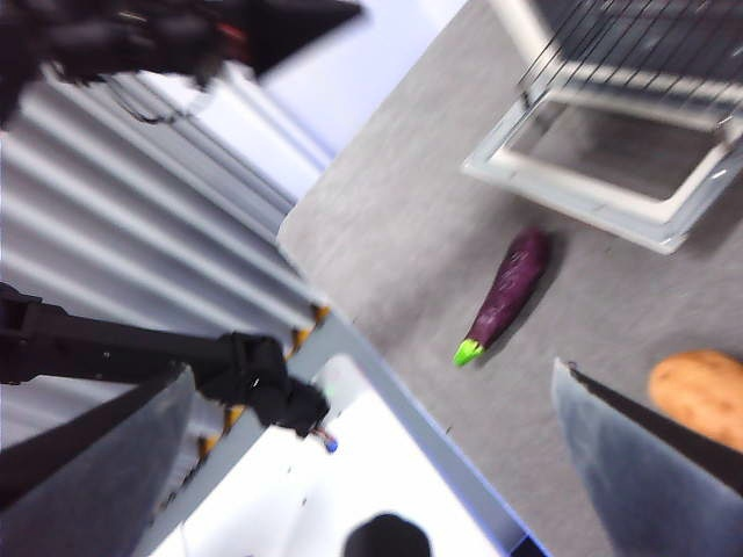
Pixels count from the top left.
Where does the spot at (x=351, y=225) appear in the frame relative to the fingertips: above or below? The spot at (x=351, y=225) appears above the fingertips in the frame.
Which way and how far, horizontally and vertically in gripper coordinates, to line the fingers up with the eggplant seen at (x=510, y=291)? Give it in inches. You'd move 5.3 inches right and 5.4 inches down.
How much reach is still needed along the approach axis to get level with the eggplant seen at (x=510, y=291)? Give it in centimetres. 38.1 centimetres forward.
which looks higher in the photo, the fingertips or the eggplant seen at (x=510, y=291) The eggplant seen at (x=510, y=291) is higher in the photo.
